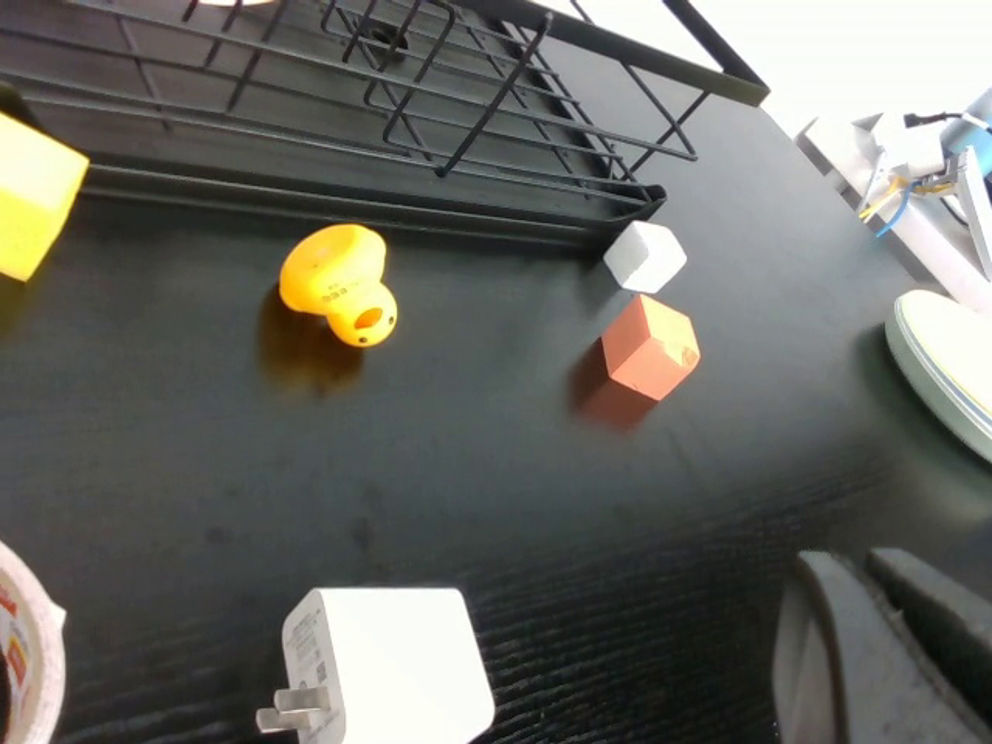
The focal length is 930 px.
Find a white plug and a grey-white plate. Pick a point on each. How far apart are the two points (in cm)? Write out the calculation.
White plug: at (380, 665), depth ≈ 26.9 cm
Grey-white plate: at (949, 365), depth ≈ 75.3 cm
Difference across the image ≈ 40.9 cm
Depth difference = 75.3 - 26.9 = 48.4 cm
Distance = √(difference across the image² + depth difference²) = √(40.9² + 48.4²) = 63.4 cm
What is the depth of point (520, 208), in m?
0.534
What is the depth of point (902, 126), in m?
1.339
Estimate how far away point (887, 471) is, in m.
0.627
